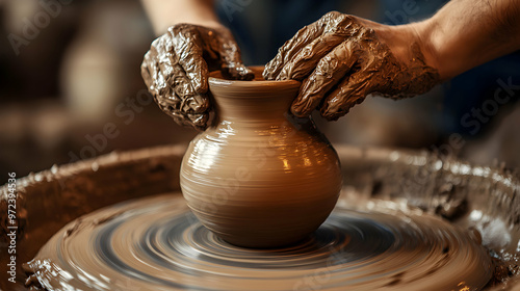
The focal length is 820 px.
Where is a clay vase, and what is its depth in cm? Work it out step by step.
Location: (259, 167)
Edge pixels: (238, 82), (278, 246)
Size in pixels = √((278 - 238)² + (246 - 82)²) = 169 px
Real size ≈ 16.0 cm
Distance from the camera = focal length × real size / size in pixels = 820 × 16.0 / 169 = 77.6 cm
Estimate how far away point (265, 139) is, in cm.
77.8
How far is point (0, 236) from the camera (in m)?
0.845
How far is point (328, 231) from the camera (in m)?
0.850
